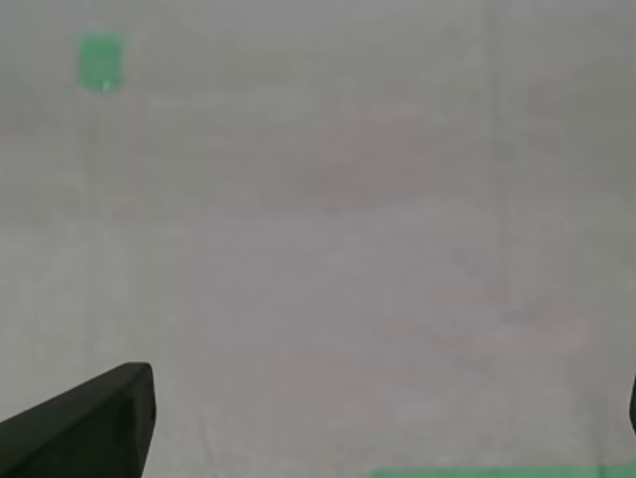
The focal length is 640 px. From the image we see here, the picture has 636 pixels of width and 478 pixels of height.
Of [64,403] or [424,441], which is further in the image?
[424,441]

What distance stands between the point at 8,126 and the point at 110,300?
91 millimetres

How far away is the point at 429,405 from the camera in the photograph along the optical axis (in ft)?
0.83

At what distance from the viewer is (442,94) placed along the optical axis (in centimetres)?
28.5

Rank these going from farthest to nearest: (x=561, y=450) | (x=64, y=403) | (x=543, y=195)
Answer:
(x=543, y=195) > (x=561, y=450) > (x=64, y=403)

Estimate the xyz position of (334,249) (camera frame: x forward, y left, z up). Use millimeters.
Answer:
(270, -7, -5)

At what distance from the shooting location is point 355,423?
25.3 centimetres

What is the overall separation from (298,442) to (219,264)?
0.262ft

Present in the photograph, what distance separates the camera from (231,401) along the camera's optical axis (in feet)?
0.84

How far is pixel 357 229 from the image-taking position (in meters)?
0.27

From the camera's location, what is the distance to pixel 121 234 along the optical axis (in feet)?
0.90

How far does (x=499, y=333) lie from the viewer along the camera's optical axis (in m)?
0.26

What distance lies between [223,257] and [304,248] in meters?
0.03

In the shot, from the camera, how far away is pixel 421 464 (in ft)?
0.82

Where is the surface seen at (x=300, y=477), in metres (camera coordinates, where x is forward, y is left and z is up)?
(0.249, 0.007, -0.095)

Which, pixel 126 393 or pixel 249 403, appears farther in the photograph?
pixel 249 403

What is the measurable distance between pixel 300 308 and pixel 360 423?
53 millimetres

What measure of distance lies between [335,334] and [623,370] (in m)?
0.12

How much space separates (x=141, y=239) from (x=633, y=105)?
221 millimetres

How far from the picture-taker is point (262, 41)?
0.957 feet

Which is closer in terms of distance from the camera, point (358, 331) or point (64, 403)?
point (64, 403)

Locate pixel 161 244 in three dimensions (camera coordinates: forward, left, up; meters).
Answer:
(0.272, 0.066, -0.003)

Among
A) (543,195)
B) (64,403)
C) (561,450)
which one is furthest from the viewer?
(543,195)
